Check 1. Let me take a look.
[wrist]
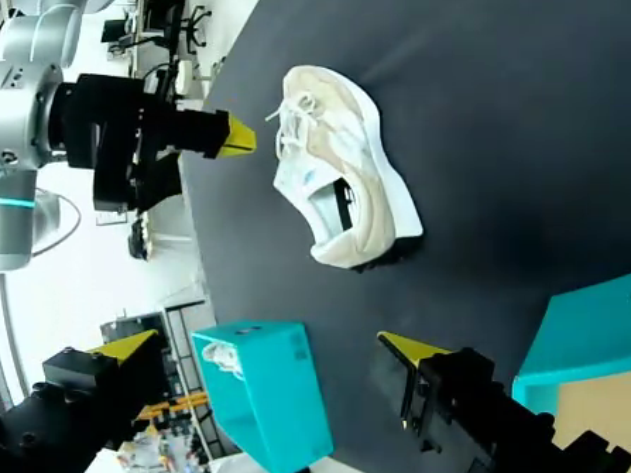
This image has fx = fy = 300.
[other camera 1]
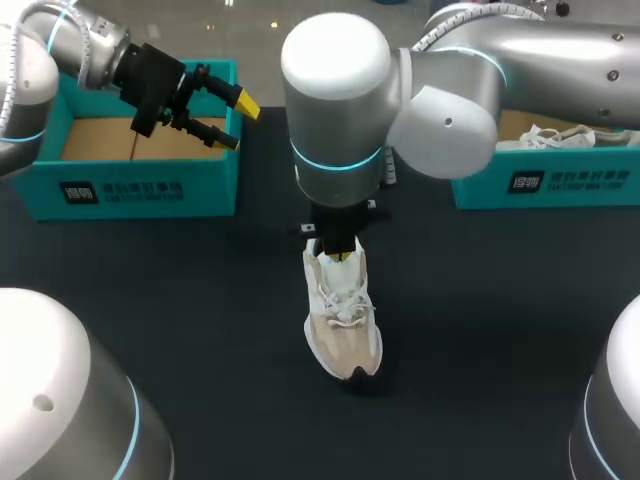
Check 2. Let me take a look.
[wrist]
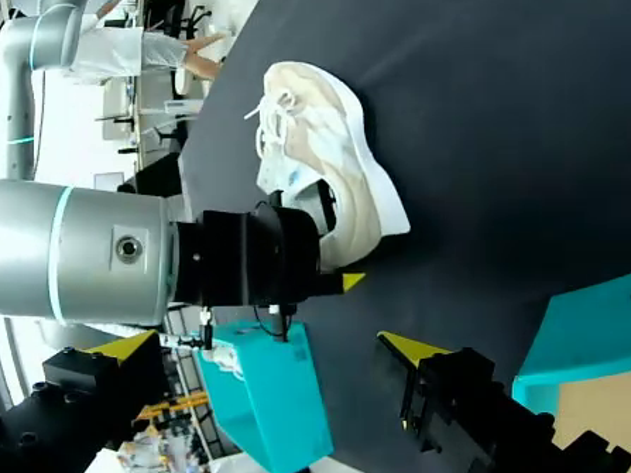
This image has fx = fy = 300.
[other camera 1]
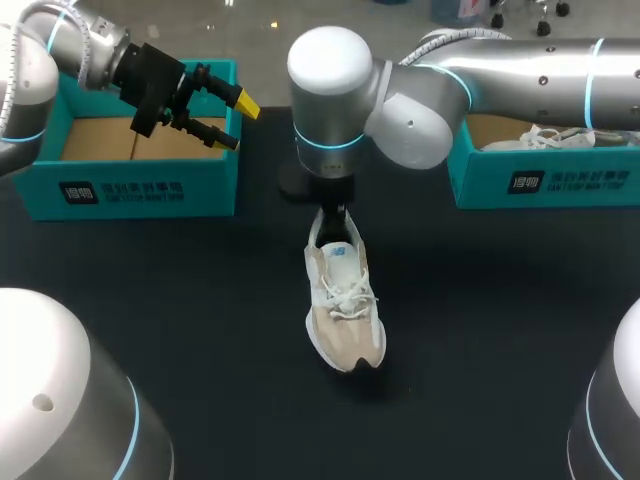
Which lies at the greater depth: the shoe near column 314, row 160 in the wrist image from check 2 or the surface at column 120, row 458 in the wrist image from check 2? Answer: The surface at column 120, row 458 in the wrist image from check 2
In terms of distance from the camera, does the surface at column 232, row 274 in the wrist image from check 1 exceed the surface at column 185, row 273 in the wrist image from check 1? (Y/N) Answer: N
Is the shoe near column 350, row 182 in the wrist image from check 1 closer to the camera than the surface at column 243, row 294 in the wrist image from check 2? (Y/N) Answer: N
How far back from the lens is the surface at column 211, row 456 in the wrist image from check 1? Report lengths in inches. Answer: About 89.3 inches
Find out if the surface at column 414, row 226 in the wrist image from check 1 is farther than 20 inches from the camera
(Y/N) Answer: N
